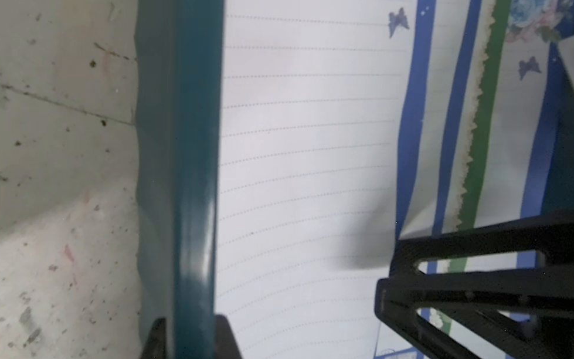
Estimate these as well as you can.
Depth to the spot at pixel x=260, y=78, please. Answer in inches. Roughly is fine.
approximately 5 inches

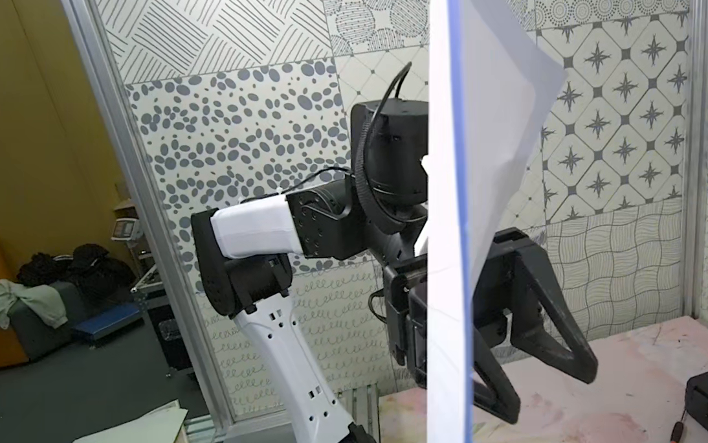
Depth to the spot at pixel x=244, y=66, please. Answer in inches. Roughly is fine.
approximately 30 inches

